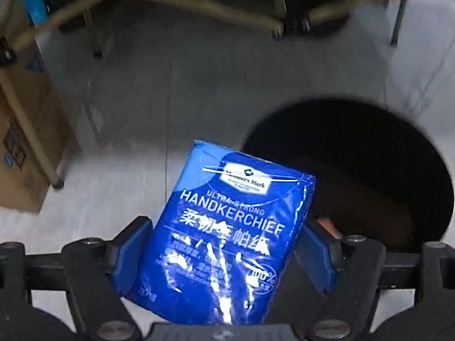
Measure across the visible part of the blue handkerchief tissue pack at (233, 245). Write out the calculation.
Real size: about 5.0 cm
Edge pixels: (160, 215), (285, 267)
Size in pixels = sqrt((285 - 160)^2 + (267 - 215)^2) = 135 px
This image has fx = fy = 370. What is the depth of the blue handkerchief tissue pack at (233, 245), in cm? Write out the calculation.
Distance = focal length * real size / size in pixels = 370 * 5.0 / 135 = 13.7 cm
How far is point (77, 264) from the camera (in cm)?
8.5
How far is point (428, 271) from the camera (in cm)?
7.7
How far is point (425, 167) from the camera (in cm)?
36.2
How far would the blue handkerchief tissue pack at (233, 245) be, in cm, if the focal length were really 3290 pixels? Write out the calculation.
Distance = focal length * real size / size in pixels = 3290 * 5.0 / 135 = 121.9 cm
